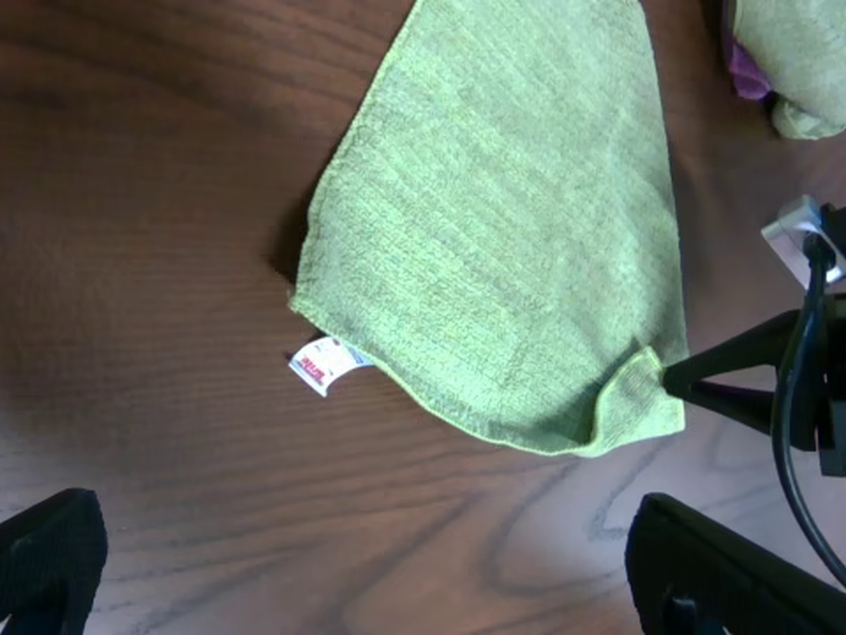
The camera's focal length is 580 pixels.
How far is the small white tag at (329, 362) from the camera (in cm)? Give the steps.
Physical size ≈ 2.4 cm
Endpoints: (309, 383), (347, 345)
Size in the image = √((347 − 309)² + (383 − 345)²) = 54 px
Depth = focal length × physical size ÷ size in the image = 580 × 2.4 ÷ 54 = 25.8 cm
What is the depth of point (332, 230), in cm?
25.2
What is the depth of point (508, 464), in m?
0.32
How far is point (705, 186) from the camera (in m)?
0.43
